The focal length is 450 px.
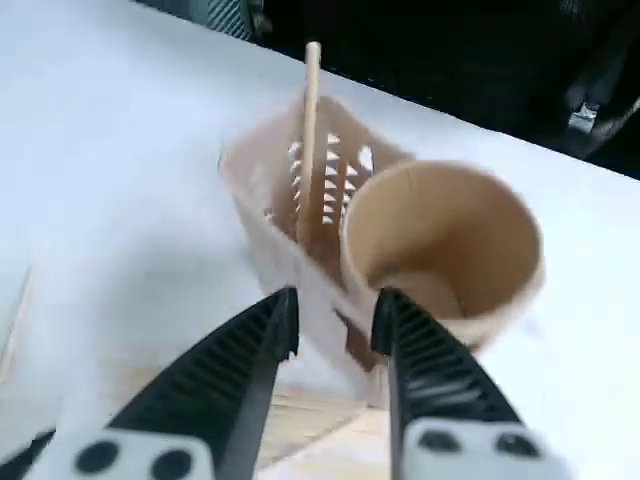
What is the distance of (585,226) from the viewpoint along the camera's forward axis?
37.9cm

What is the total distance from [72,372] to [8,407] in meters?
0.046

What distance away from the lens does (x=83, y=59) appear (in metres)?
0.455

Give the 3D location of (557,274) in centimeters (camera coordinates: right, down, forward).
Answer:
(18.1, 2.7, 35.9)

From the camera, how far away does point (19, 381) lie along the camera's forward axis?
0.315m

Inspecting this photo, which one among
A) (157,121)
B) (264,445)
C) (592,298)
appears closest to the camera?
(264,445)

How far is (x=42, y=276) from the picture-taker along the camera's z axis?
1.147 feet

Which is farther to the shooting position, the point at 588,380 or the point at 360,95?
the point at 360,95

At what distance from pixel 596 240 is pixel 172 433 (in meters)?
0.386

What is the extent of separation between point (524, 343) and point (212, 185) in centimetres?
28.0

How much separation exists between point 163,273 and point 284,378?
0.126 m

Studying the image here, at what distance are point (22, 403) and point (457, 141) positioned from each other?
40.2 centimetres

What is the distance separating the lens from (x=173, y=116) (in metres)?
0.424

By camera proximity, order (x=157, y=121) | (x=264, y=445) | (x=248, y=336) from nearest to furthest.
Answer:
(x=248, y=336), (x=264, y=445), (x=157, y=121)

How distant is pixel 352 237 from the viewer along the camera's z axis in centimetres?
18.5

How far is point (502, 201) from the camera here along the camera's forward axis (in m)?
0.190

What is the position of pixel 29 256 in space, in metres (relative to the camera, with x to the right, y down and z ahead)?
(-0.236, 0.013, 0.357)

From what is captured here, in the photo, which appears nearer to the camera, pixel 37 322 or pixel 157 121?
pixel 37 322

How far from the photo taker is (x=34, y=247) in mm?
361

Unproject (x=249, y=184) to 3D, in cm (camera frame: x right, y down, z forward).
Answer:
(-4.1, -2.9, 23.4)

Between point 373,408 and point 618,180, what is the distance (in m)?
0.297

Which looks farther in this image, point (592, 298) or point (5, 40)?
point (5, 40)

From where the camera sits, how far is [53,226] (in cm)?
36.9
